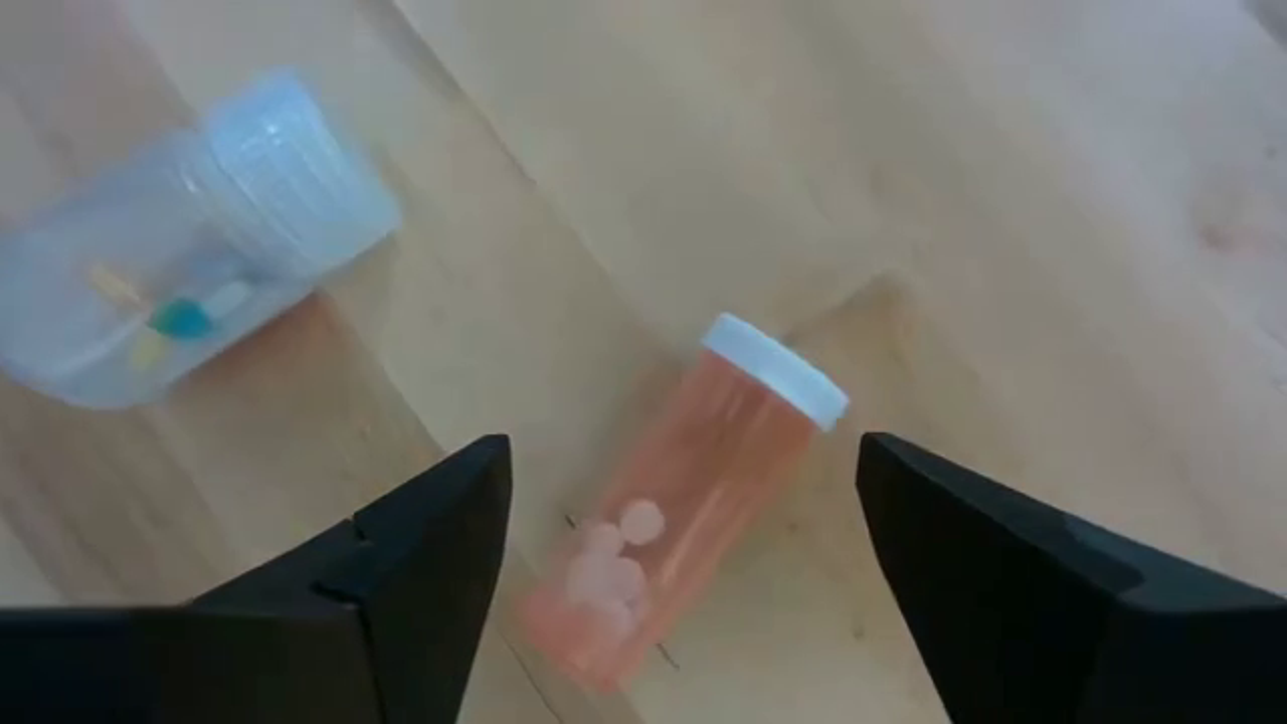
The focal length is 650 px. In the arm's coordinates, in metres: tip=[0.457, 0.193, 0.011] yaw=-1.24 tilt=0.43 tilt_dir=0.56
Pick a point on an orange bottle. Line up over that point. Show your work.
Orange bottle: at (674, 509)
Where the gripper would land: (702, 466)
Gap right in the image: about -0.005 m
Gap up in the image: about -0.008 m
Image right, in the arm's axes = (cos(yaw), sin(yaw)) = (cos(-1.24), sin(-1.24)) = (0.325, -0.946)
Image up, in the arm's axes = (-sin(yaw), cos(yaw)) = (0.946, 0.325)
Move = gap right * image right + gap up * image up = -0.005 * (0.325, -0.946) + (-0.008) * (0.946, 0.325) = (-0.009, 0.002) m
New position = tip + move = (0.457, 0.193) + (-0.009, 0.002) = (0.448, 0.195) m
Length of the move = sqrt((-0.009)^2 + 0.002^2) = 0.009 m
Lined up already (within 0.02 m)? 0.009 < 0.02, so yes
